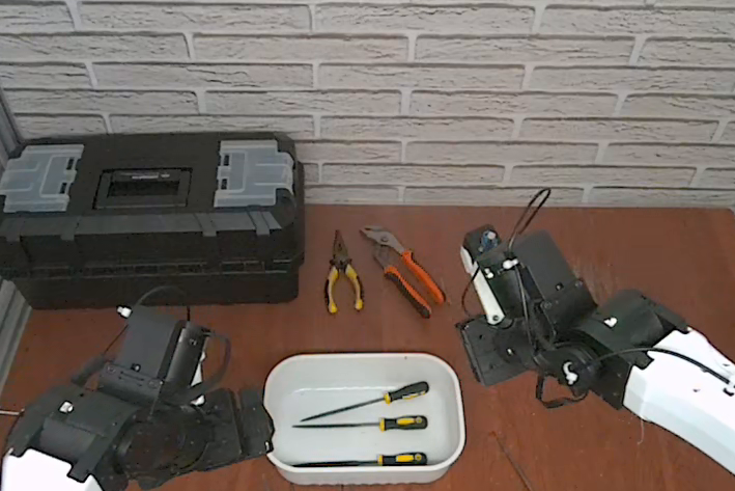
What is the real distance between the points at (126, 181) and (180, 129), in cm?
17.7
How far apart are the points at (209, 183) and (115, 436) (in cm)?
55.8
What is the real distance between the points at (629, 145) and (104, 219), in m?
0.795
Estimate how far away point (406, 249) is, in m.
1.157
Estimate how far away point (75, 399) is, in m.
0.525
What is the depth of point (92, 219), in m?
0.971
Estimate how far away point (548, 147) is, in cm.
118.5
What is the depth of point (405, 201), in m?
1.263
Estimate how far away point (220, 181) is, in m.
1.013
